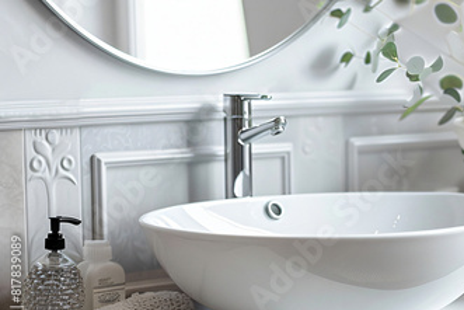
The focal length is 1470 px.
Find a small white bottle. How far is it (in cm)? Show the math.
Location: (100, 277)
Edge pixels: (98, 240), (103, 306)
Apparent size = sqrt((103 - 98)^2 + (306 - 240)^2) = 66 px
Real size ≈ 9.0 cm
Distance = focal length * real size / apparent size = 1470 * 9.0 / 66 = 200.5 cm
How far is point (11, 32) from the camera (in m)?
1.974
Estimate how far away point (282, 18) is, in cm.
224.0
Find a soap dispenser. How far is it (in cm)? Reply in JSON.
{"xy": [53, 293], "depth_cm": 191.3}
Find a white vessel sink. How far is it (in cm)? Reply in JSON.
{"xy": [328, 260], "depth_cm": 181.0}
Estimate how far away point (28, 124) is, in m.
1.995
